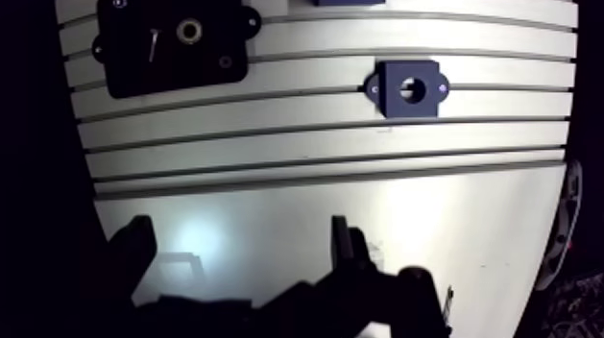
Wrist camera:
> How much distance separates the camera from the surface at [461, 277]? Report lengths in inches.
23.7 inches.
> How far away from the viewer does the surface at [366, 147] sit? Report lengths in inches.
20.2 inches.
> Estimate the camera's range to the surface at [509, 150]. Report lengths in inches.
20.5 inches.
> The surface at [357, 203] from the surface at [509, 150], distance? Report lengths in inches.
10.4 inches.
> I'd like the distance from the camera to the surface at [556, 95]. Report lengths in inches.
19.0 inches.
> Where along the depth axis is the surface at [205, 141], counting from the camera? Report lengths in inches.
19.9 inches.
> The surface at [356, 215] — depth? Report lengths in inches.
21.5 inches.
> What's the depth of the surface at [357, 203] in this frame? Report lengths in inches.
21.3 inches.
